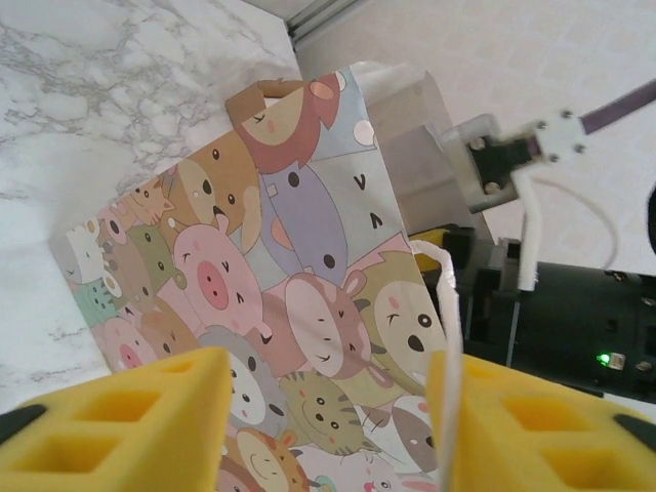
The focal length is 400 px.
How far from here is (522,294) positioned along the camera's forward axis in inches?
6.98

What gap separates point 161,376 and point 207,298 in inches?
5.96

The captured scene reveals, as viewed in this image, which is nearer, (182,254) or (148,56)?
(182,254)

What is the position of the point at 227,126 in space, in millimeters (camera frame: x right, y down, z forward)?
(-120, -141, 480)

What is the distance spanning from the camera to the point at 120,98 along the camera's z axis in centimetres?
37.1

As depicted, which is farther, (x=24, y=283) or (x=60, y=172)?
(x=60, y=172)

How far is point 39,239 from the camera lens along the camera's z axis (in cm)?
28.9

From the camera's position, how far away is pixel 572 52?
52.9 cm

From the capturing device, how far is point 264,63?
579 mm

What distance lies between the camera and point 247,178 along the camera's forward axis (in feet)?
0.593

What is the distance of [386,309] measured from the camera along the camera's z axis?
0.164 metres

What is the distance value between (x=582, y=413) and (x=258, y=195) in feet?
0.478

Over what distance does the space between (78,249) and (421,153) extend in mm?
238

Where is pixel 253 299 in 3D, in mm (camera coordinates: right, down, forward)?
(-37, 28, 205)

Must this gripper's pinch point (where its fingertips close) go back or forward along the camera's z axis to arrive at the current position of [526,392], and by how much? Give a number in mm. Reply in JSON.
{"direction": "back", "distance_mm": 25}

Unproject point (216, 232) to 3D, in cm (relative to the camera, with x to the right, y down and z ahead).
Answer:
(-5.5, -0.6, 20.1)

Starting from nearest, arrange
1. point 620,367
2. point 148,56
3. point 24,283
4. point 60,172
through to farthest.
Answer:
point 620,367 → point 24,283 → point 60,172 → point 148,56

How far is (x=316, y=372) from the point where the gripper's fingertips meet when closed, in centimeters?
11.0

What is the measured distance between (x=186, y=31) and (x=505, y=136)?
1.419 ft

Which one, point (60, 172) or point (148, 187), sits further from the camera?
point (60, 172)

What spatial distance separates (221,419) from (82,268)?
243mm

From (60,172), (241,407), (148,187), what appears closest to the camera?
(148,187)

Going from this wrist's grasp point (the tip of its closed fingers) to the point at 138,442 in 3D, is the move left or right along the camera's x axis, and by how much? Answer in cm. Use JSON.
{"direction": "left", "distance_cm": 2.7}

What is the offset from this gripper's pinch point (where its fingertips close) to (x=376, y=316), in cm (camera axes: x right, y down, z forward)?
(2.0, 0.0, 7.2)

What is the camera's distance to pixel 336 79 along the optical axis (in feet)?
0.482

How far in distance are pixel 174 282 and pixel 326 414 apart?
0.369 feet

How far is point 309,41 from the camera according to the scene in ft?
2.345
